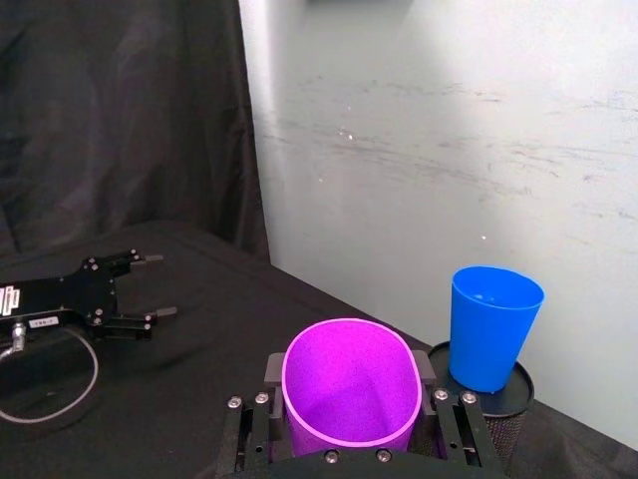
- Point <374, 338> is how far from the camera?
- 16.2 cm
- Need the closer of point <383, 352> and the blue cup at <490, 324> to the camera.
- point <383, 352>
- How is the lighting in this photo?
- Bright on the wall, dark on the left
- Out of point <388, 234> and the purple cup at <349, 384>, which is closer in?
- the purple cup at <349, 384>
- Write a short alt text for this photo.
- A robot gripper holds a purple cup beside a blue cup on a black mesh stand.
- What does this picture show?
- A wrist camera view of a gripper holding a brightly colored cup over a black-covered surface, with another cup near a pale wall and a second robot gripper on the left.
